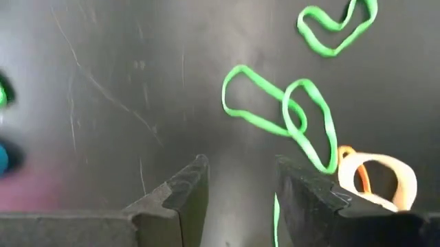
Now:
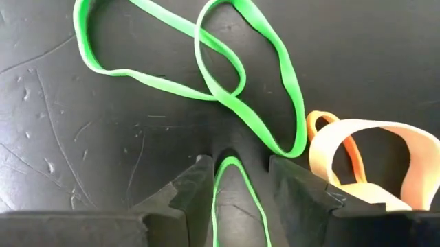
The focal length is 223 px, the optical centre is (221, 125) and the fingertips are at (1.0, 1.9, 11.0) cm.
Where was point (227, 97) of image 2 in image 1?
[297, 133]
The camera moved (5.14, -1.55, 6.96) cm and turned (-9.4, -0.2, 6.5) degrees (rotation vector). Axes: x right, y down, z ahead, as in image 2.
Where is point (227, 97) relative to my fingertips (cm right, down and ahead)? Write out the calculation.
In image 1: (297, 133)
Lens distortion: small
Without the rotation = (297, 133) rotated by (9.4, 0.2, -6.5) degrees = (297, 87)
Shift in x = 297 - 227 = 70 px
Pixels from centre = 297 - 221 = 76 px
Depth = (focal length * move right - pixels from centre * move ahead) / shift = (223 * 5.14 - 76 * 6.96) / 70 = (1146.22 - 528.96) / 70 = 617.26 / 70 = 8.8 cm
Right of the camera = (x - centre x) * depth / focal length = (227 - 221) * 8.8 / 223 = 0.2 cm
Down from the camera = (y - centre y) * depth / focal length = (97 - 125) * 8.8 / 223 = -1.1 cm
From the fingertips = (right, down, depth) - fingertips = (0.2, -1.1, 8.8) - (1.0, 1.9, 11.0) = (-0.8, -3.0, -2.2) cm
Between the fingers? no
